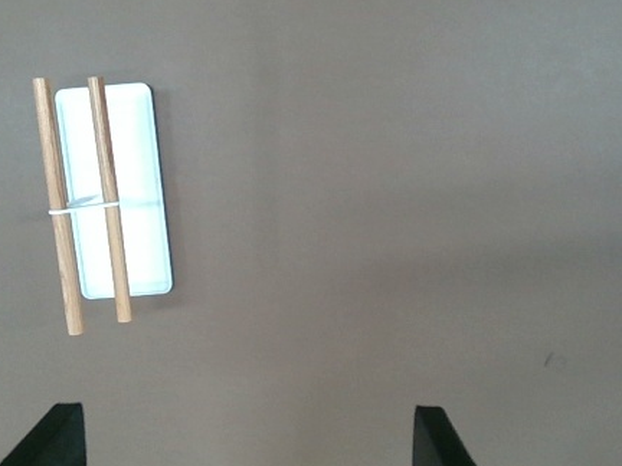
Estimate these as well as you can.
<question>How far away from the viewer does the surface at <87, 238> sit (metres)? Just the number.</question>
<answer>0.630</answer>
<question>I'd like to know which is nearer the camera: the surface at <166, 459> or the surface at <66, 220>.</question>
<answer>surface at <66, 220></answer>
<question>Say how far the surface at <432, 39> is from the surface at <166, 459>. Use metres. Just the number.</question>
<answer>0.596</answer>
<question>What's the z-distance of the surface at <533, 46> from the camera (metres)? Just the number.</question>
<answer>0.639</answer>
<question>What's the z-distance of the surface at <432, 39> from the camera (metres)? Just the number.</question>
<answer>0.630</answer>
